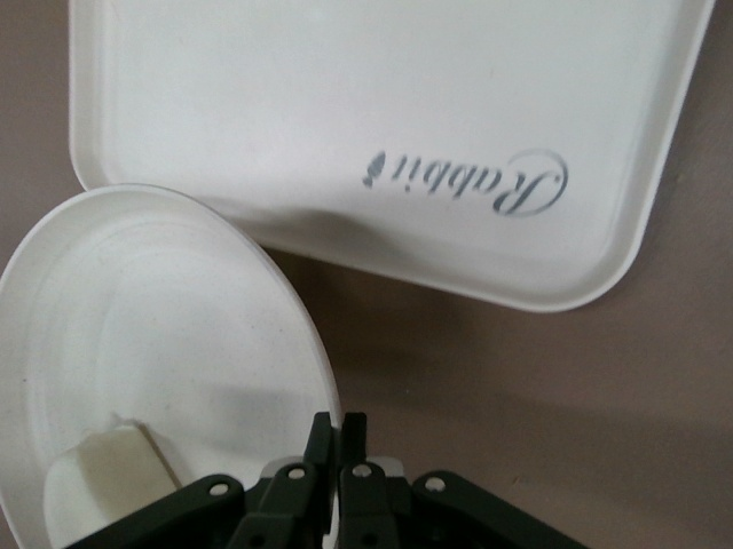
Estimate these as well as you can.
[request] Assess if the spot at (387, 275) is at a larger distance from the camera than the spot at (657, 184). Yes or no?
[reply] yes
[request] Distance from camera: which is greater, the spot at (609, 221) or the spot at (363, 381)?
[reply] the spot at (363, 381)
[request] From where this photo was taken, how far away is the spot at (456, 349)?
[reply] 20.7 cm
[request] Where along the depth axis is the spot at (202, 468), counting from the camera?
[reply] 20.7 cm
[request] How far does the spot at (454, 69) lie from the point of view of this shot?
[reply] 18.6 cm
